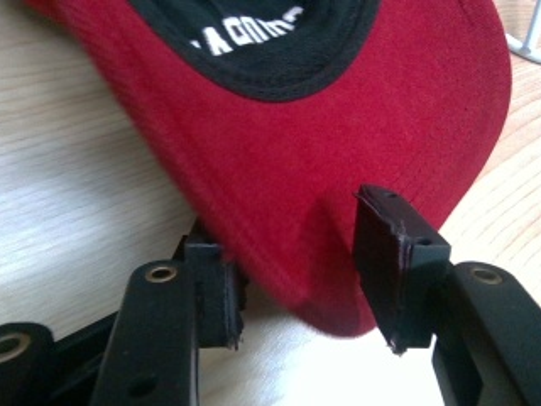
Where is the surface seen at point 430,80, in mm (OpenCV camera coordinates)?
(77, -59, 176)

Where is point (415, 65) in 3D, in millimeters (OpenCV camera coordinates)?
(70, -66, 177)

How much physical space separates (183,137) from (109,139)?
0.035 meters

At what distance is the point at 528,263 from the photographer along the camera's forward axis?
0.526ft

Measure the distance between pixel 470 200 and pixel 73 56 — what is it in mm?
170

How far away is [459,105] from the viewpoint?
17.6cm

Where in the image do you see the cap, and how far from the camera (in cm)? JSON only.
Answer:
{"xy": [349, 127], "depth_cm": 14.4}

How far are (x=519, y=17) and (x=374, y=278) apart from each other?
22.1 cm

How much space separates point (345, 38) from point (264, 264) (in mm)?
120

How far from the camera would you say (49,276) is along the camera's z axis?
0.345ft

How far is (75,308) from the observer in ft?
0.343

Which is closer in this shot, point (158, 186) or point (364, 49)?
point (158, 186)

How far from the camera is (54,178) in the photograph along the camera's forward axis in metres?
0.114

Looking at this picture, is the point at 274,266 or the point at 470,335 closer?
the point at 470,335

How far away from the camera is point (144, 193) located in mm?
121

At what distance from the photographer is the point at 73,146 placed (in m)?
0.119

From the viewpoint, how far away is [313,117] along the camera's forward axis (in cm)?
13.8
